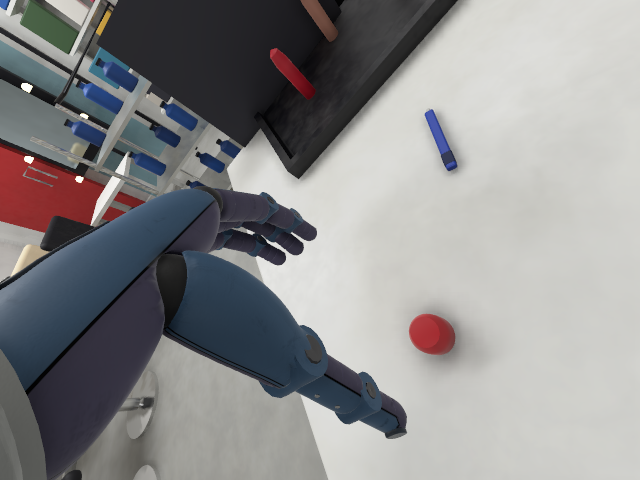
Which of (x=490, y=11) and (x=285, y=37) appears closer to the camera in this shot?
(x=490, y=11)

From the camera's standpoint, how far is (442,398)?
0.975ft

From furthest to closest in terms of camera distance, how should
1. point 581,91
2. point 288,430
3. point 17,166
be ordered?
1. point 17,166
2. point 288,430
3. point 581,91

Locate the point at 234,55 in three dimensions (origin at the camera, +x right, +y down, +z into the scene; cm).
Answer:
(-21.2, -45.7, 67.3)

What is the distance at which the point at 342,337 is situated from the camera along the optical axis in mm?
401

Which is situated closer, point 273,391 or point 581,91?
point 273,391

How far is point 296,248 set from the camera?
0.23 metres

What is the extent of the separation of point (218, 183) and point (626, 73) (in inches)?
85.84

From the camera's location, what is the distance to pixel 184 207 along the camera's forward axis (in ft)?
0.33

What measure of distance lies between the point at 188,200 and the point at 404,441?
34.7 centimetres

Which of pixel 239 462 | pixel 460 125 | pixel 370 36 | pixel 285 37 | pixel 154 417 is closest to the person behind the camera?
pixel 460 125

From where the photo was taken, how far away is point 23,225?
346.2 cm

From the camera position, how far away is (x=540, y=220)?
295 millimetres

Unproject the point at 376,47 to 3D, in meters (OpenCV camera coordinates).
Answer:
(0.116, -0.394, 0.556)

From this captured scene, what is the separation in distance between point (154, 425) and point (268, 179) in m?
2.35

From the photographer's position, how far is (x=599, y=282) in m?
0.25

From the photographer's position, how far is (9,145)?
290.2cm

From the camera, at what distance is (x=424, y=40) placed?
501mm

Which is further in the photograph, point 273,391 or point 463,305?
point 463,305

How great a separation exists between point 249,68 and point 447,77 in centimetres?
50.4

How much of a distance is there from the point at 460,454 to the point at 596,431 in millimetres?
115

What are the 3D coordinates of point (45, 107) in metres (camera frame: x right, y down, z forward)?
(-2.805, -1.354, 2.777)

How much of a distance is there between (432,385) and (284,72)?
0.64 metres
